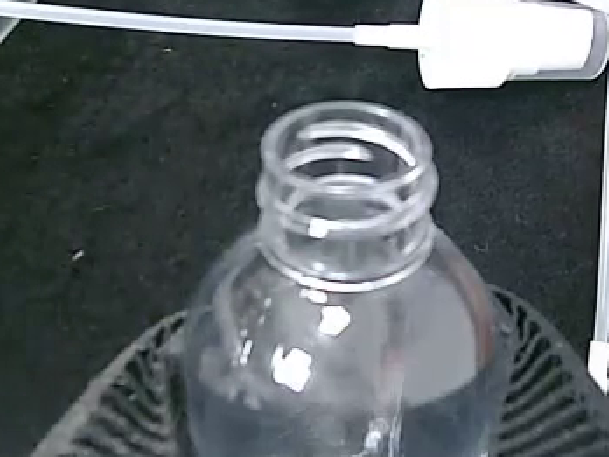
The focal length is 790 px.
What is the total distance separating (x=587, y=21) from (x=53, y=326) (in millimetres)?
140

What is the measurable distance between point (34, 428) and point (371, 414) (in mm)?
102

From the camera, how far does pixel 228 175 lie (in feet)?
0.614

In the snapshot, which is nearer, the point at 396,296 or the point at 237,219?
the point at 396,296

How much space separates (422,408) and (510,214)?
9.1cm

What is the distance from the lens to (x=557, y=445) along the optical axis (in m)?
0.095

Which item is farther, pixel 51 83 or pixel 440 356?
pixel 51 83

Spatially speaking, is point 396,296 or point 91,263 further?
point 91,263

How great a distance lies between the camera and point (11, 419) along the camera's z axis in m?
0.181

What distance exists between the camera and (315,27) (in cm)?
19.2

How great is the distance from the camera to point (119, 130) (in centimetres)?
18.9

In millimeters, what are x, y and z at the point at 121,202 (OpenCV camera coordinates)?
(-42, -6, 187)

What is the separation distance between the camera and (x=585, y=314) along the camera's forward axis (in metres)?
0.182

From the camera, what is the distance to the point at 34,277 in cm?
18.5

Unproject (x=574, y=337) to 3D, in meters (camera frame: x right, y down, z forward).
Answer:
(0.064, 0.026, 0.183)

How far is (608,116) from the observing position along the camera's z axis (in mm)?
189
